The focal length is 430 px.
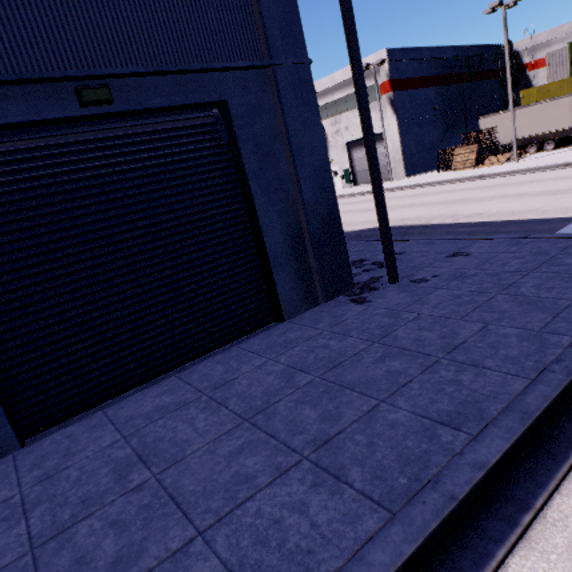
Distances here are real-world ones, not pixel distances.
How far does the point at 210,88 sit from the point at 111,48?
1.66 meters

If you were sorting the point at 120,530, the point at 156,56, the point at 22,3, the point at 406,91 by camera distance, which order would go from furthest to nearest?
the point at 406,91
the point at 156,56
the point at 22,3
the point at 120,530

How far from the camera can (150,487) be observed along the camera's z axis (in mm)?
4705

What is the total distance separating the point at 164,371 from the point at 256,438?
11.4ft

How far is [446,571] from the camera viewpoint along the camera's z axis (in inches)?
123

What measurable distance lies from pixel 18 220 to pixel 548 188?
19.5m

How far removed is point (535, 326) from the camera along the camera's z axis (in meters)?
6.05

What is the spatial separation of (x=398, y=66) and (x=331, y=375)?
38922 millimetres

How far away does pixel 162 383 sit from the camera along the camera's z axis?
7.37 m

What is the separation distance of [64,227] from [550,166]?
25.5 meters

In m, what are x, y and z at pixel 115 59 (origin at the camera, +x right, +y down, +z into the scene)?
(-2.65, -3.53, 6.87)

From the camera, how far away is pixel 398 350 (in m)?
6.40

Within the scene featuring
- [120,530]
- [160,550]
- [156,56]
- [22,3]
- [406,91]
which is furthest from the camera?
[406,91]

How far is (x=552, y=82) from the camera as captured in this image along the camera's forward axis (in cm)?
3716

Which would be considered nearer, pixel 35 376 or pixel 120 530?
pixel 120 530

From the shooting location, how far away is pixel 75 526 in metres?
4.40

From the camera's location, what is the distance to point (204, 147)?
8165 millimetres

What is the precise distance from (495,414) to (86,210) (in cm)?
659

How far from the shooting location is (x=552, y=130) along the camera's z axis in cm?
3429

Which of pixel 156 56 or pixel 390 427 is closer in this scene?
pixel 390 427

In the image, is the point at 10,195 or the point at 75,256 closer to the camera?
the point at 10,195

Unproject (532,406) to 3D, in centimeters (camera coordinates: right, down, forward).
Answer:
(260, 127, 435)

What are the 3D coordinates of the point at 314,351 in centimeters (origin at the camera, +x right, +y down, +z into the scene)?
(48, 110, 711)
